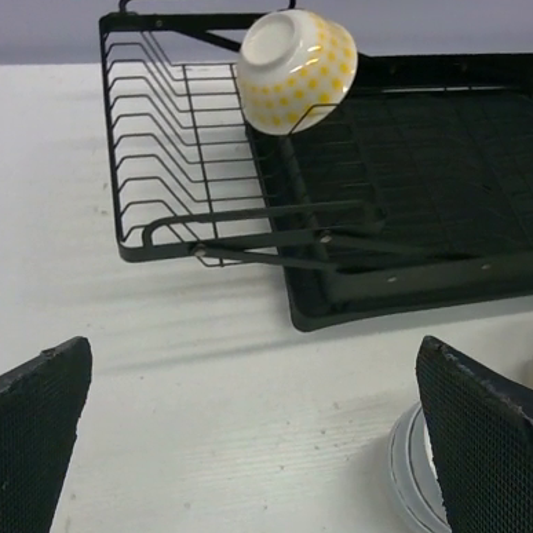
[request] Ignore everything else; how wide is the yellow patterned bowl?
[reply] For the yellow patterned bowl, the width is 10.8 centimeters.
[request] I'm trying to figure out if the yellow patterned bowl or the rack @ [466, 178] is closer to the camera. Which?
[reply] Between the yellow patterned bowl and the rack @ [466, 178], the lens is nearest to the yellow patterned bowl.
